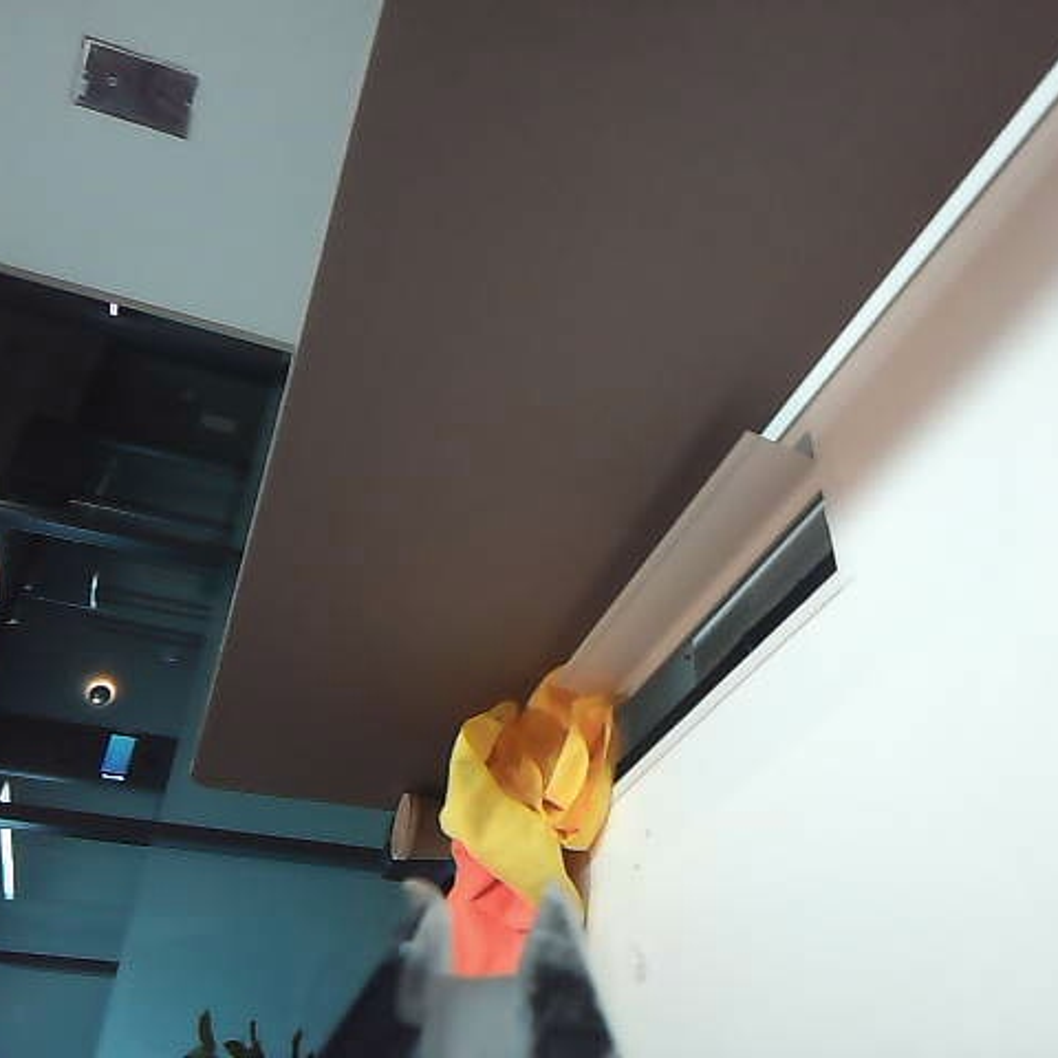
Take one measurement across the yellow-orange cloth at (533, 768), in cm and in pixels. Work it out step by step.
Real span ≈ 18.8 cm
Edge pixels: (505, 881), (558, 672)
Span in pixels = sqrt((558 - 505)^2 + (881 - 672)^2) = 216 px
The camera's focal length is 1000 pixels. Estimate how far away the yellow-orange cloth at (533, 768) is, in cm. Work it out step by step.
Distance = focal length * real span / span in pixels = 1000 * 18.8 / 216 = 87.0 cm
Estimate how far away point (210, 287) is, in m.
2.215
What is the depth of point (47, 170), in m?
2.036
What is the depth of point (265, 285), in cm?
222.8
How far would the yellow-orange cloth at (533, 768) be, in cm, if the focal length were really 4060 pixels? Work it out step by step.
Distance = focal length * real span / span in pixels = 4060 * 18.8 / 216 = 353.4 cm
